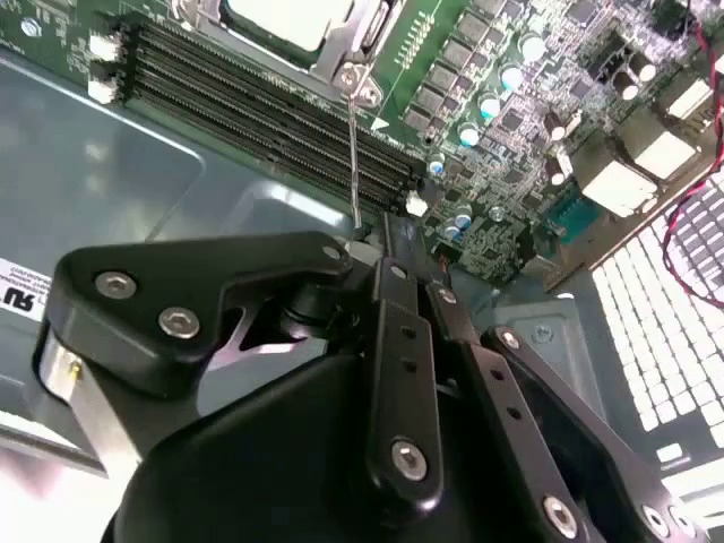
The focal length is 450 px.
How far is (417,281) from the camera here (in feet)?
0.41

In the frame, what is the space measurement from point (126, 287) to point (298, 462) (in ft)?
0.13

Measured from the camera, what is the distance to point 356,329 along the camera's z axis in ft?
0.34

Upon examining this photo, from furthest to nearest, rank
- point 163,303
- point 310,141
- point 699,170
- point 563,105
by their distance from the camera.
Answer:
point 310,141 > point 563,105 > point 699,170 > point 163,303

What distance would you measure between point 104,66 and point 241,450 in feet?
0.62

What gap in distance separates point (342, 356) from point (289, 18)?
0.472ft

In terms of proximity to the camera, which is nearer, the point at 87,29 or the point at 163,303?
the point at 163,303

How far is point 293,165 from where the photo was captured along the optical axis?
0.718ft

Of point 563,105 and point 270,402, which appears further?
point 563,105

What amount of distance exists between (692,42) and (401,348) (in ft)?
0.57

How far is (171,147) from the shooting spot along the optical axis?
0.22 m

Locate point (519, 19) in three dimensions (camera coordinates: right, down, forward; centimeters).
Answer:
(6.1, -9.5, 16.9)

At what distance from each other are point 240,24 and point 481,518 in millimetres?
185

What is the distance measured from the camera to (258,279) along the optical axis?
0.09m

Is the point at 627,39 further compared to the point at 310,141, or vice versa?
the point at 310,141

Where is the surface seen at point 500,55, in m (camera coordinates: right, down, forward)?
(0.056, -0.085, 0.178)

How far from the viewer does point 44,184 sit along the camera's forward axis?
0.647ft

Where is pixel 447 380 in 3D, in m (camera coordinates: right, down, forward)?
(0.019, 0.024, 0.098)

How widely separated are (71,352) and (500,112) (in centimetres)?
18.1

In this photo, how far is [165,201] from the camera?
0.703 feet

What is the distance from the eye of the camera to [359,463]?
0.06m

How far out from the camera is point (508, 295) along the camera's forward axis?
24.0cm

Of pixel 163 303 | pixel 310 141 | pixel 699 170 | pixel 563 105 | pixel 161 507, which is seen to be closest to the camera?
pixel 161 507
